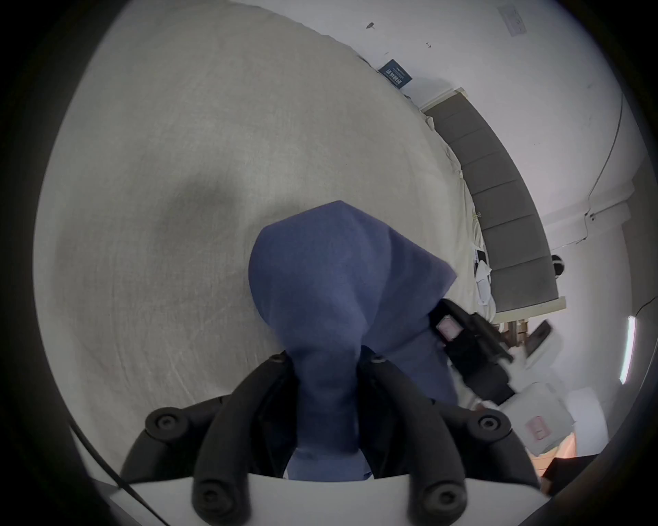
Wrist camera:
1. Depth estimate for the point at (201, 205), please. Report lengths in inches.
3.7
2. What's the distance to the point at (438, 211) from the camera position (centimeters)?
36.0
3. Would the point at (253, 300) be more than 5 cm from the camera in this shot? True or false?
True
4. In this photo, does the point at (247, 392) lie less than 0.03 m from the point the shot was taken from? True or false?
False
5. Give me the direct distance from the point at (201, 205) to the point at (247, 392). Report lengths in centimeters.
10.1
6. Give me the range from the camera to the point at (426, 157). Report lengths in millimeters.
414
